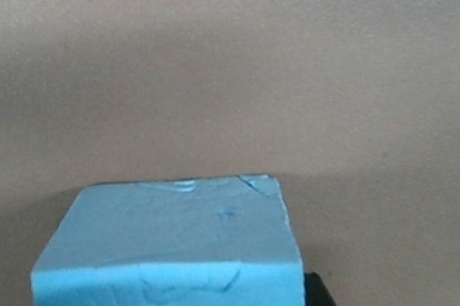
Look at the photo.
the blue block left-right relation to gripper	right
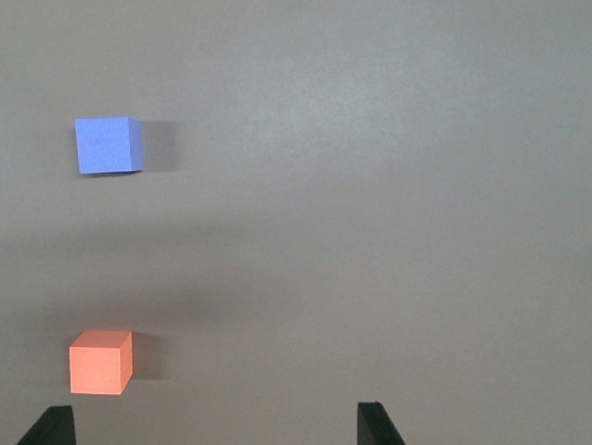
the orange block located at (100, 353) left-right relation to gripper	left
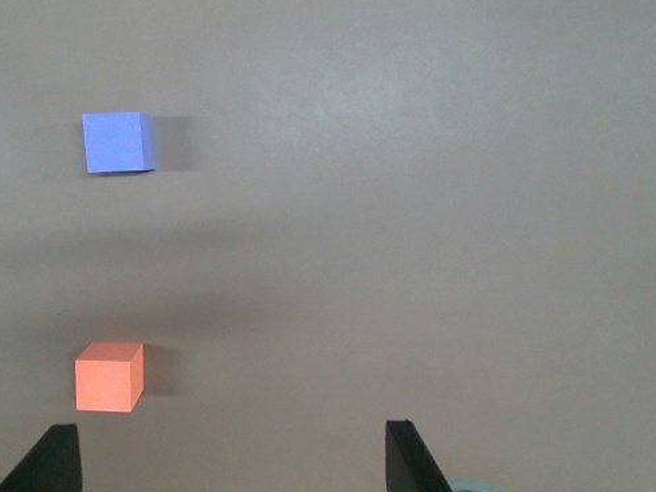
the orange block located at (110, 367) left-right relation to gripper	left
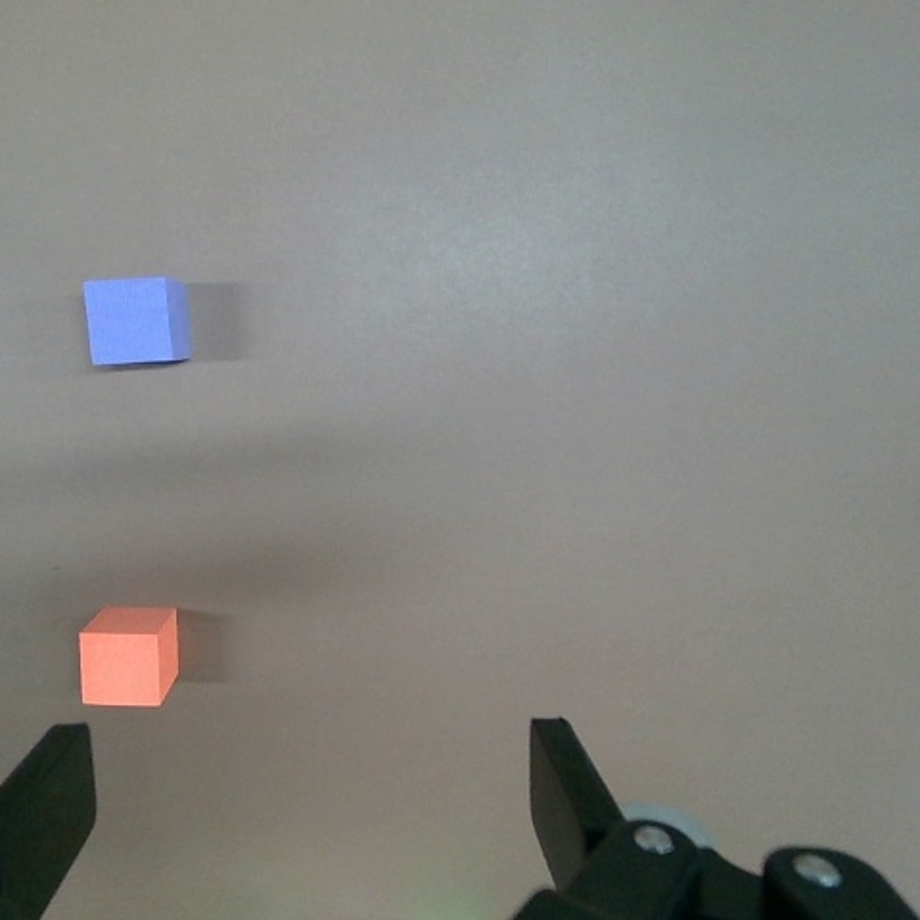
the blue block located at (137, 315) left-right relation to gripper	left
